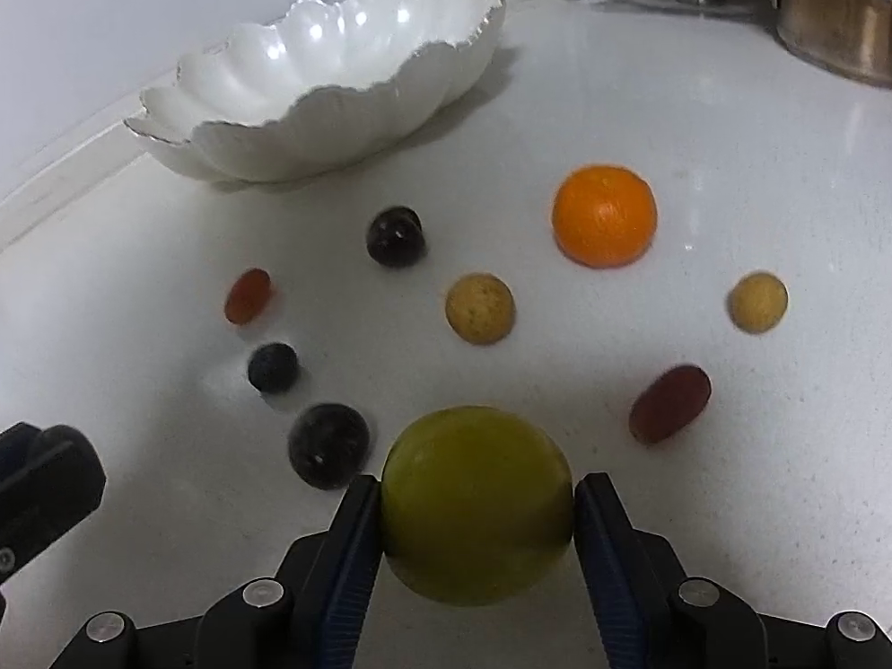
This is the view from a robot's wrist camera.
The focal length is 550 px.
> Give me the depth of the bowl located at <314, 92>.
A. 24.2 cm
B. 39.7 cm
A
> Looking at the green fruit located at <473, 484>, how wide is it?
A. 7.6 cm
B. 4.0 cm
B
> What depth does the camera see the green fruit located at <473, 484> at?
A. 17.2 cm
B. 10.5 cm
B
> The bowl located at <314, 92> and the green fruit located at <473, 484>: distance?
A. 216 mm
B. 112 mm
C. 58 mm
A
